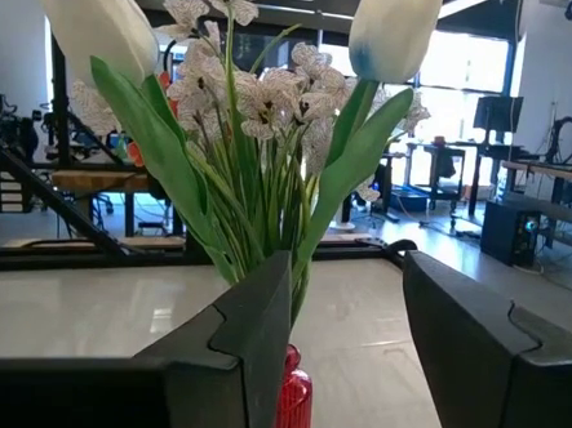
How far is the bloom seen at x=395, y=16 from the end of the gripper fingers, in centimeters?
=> Estimated at 11.3 cm.
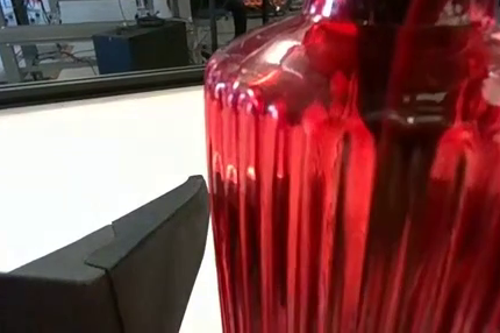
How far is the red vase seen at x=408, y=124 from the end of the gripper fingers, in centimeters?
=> Estimated at 6.3 cm.
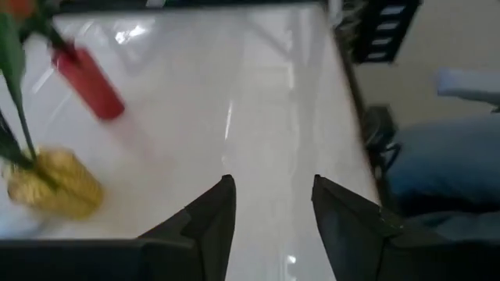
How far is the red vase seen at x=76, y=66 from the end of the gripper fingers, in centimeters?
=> Estimated at 40.4 cm.
